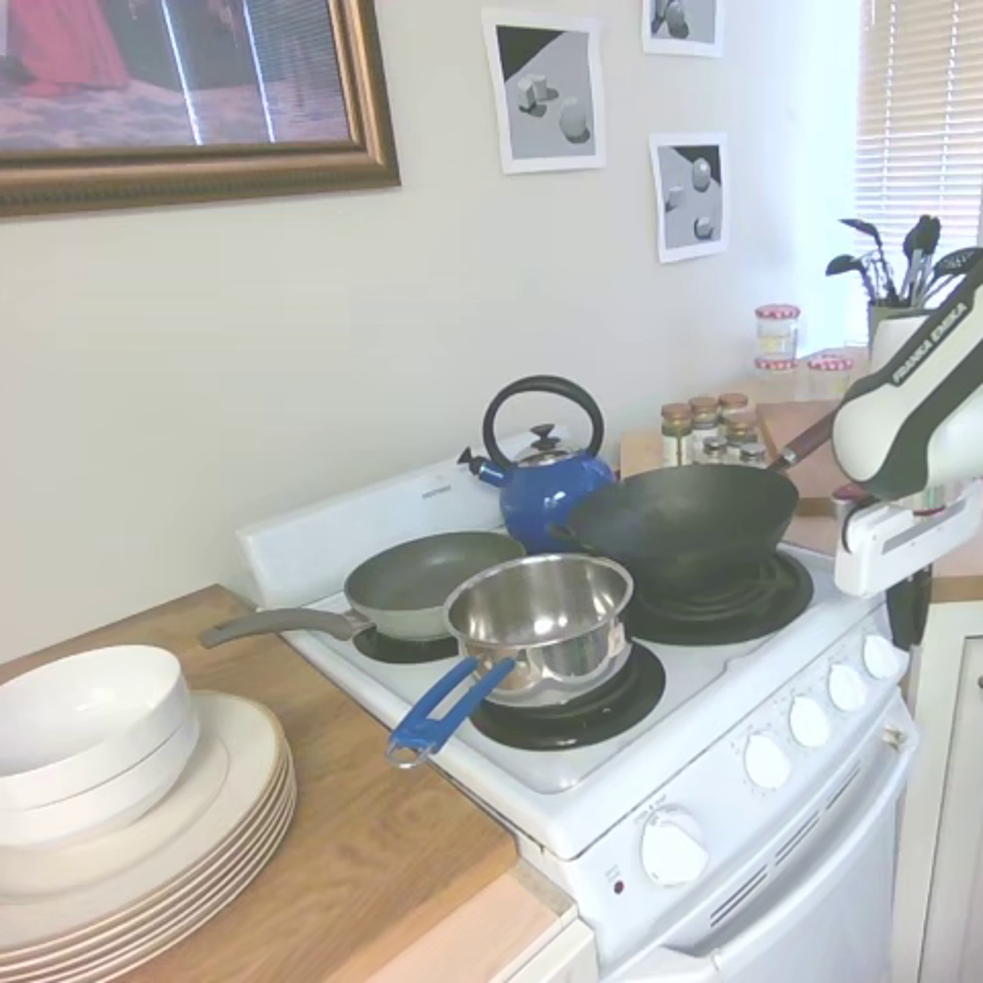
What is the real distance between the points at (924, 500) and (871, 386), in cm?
17.7
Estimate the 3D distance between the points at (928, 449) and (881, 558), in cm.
17.7
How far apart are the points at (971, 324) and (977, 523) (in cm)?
37.2
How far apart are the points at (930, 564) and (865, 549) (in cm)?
12.6
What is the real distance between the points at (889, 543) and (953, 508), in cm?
10.1
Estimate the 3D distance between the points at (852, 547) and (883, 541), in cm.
3.3
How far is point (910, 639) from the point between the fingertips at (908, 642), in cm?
1.9
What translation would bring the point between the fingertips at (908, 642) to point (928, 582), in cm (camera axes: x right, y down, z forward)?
1.1, -6.5, -2.6
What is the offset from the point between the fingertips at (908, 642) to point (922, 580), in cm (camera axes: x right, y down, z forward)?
0.2, -6.8, -3.4
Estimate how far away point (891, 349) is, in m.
0.71
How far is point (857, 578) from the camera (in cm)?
74.0
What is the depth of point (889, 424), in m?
0.60
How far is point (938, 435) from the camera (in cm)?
58.7
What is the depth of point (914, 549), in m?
0.78
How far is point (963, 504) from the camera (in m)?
0.81
